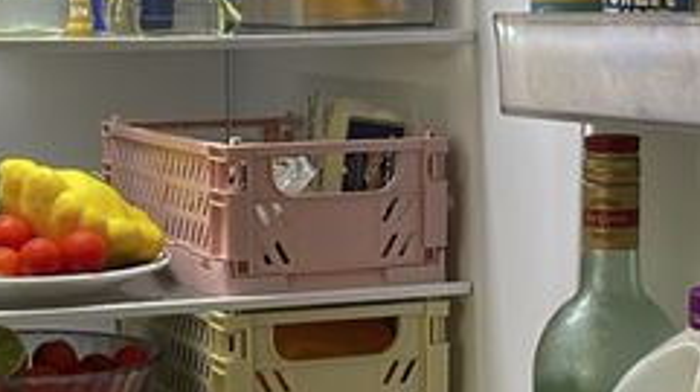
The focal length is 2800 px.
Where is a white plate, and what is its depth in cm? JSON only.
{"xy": [7, 286], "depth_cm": 194.2}
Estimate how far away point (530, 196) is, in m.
1.978
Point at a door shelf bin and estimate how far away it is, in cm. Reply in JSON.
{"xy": [669, 71], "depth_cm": 148.0}
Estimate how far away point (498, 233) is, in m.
2.034
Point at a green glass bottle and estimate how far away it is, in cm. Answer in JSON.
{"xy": [591, 370], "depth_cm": 171.3}
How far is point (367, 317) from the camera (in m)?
2.102
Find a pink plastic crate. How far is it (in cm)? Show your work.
Position in the image: (277, 222)
Opposite edges: (106, 172), (445, 230)
Size in the image = sqrt((445 - 106)**2 + (230 - 172)**2) = 344 px
Real size ~ 25.3 cm
Distance from the camera = focal length * real size / size in the image = 2800 * 25.3 / 344 = 205.9 cm
